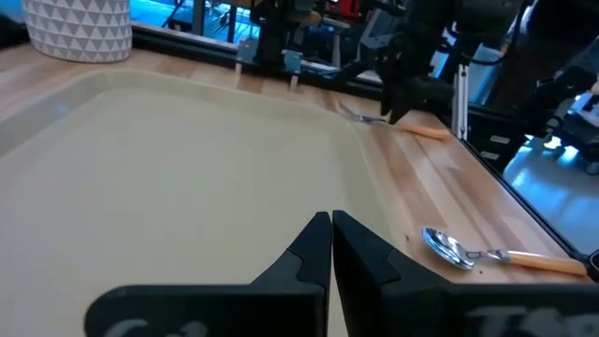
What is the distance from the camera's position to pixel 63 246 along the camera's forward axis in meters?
0.20

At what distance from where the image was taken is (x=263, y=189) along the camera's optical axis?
301mm

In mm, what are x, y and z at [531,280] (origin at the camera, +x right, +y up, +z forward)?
(218, -103, 286)

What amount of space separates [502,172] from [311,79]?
20.47 inches

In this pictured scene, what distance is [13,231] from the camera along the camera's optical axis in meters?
0.20

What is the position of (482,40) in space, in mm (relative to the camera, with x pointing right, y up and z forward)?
(237, 173, 395)

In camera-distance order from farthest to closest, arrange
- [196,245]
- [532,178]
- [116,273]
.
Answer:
[532,178] → [196,245] → [116,273]

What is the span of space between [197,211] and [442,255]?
0.708ft

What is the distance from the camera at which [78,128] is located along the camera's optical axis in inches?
12.10

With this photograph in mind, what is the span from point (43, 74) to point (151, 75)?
5.01 inches

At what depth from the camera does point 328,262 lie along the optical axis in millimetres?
69

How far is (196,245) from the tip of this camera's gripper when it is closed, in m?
0.15

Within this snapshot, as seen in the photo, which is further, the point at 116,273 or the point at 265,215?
the point at 265,215

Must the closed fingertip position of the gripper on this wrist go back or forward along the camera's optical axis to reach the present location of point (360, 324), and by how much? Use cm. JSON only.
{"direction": "back", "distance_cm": 3.6}

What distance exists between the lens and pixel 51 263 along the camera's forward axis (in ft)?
0.62

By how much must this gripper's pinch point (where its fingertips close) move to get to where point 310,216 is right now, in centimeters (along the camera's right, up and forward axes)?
(-0.3, -2.3, 17.6)

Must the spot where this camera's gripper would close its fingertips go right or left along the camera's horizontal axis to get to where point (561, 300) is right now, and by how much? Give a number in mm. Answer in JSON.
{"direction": "right", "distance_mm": 20}

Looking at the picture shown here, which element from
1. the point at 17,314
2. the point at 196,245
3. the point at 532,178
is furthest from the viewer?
the point at 532,178

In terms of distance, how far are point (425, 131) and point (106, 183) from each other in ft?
1.58

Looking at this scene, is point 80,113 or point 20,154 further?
point 80,113

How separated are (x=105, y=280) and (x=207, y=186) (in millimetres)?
115

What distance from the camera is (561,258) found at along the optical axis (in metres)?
0.31

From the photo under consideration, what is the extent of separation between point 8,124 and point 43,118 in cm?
3.4

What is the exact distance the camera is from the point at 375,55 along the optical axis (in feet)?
1.42

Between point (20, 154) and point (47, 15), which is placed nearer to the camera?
point (20, 154)

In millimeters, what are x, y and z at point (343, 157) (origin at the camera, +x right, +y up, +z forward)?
(52, 19, 393)

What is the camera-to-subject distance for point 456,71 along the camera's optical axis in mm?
598
